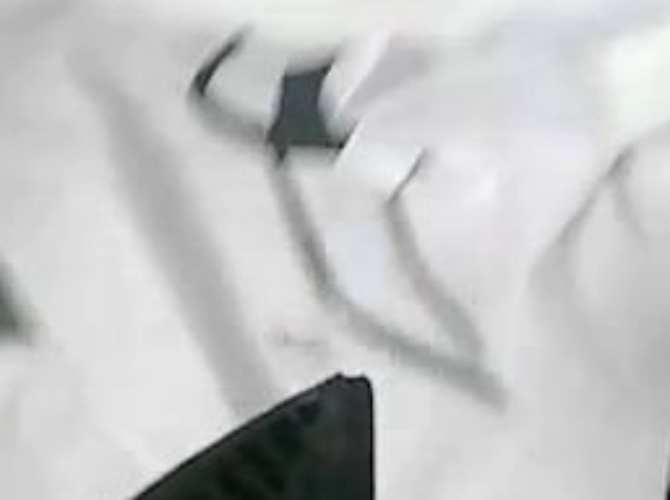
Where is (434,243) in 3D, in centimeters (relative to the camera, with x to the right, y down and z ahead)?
(2.1, -0.1, 24.6)

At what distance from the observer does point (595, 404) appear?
0.253 m

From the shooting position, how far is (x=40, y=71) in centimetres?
23.6

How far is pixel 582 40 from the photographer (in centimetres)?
24.4

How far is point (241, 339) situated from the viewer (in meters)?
0.245

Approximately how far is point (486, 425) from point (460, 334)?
21mm

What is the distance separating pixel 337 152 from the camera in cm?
24.2

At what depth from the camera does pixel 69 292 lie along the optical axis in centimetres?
24.1

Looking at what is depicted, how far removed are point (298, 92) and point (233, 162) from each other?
0.064 ft

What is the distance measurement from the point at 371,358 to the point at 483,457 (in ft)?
0.109

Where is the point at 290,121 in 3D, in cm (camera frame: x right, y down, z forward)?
(-0.9, -2.6, 24.1)

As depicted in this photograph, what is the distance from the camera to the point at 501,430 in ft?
0.828

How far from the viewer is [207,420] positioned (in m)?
0.247

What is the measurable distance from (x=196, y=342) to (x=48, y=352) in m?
0.029

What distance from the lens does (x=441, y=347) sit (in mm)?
249

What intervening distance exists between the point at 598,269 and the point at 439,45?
0.059 metres

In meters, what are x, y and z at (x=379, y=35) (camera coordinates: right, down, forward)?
(0.009, -0.044, 0.241)

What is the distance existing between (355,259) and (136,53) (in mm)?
60
